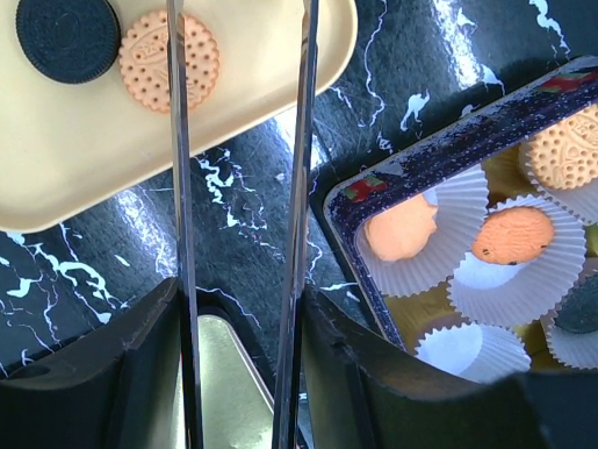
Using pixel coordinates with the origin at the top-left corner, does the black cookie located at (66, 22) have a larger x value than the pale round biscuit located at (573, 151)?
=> no
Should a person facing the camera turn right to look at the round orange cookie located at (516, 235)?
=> no
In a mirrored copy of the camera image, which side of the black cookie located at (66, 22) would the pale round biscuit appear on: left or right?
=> left
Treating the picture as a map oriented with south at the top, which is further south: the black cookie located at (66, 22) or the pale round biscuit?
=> the black cookie
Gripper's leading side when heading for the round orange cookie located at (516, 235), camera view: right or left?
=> right
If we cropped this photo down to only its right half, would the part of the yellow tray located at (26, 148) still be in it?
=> no
